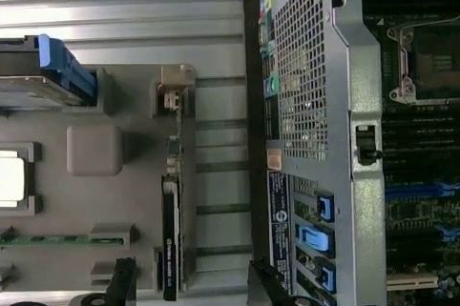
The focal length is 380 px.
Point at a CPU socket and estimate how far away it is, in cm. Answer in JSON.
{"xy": [441, 73], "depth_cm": 33.7}
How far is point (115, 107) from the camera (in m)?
0.345
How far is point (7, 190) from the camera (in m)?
0.328
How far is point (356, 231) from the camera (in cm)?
18.7
